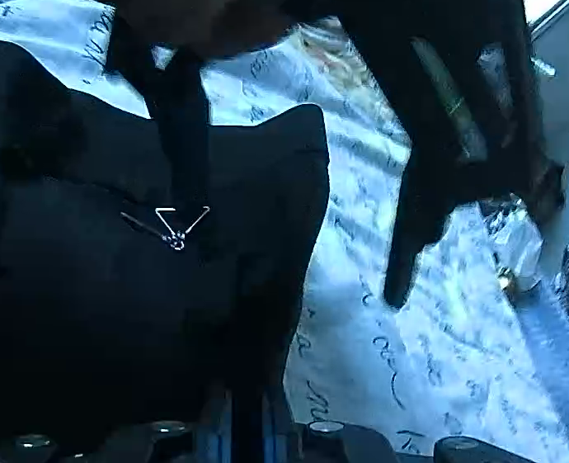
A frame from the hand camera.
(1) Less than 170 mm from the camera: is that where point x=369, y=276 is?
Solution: No
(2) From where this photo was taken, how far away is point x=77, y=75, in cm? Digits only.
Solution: 29.0
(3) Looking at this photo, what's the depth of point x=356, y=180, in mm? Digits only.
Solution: 498
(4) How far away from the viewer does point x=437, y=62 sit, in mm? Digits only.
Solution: 163
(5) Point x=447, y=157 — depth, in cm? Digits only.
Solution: 17.8
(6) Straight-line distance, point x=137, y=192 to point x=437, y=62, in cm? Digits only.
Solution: 13.4
